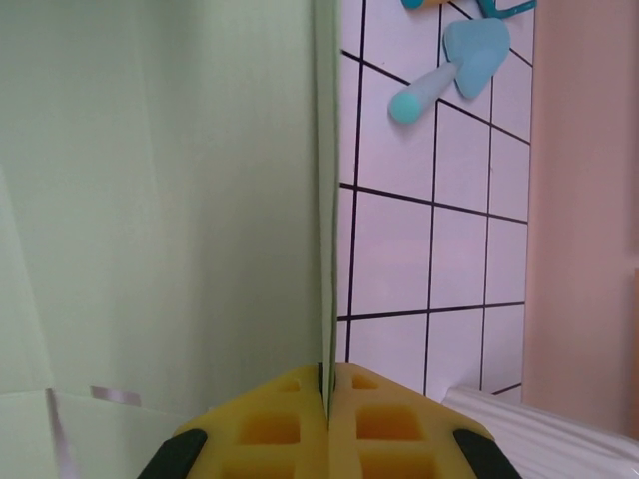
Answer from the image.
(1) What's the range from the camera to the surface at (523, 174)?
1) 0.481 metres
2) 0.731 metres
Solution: 1
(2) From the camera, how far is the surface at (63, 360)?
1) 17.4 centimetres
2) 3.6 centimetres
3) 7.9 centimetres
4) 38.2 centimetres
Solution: 1
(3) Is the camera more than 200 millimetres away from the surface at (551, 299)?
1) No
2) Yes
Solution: 2
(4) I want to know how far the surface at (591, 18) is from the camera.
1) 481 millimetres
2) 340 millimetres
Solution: 1
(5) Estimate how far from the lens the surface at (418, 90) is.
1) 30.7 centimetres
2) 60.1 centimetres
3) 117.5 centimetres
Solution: 1
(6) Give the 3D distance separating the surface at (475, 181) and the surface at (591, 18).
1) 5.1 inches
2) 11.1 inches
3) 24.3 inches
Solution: 2
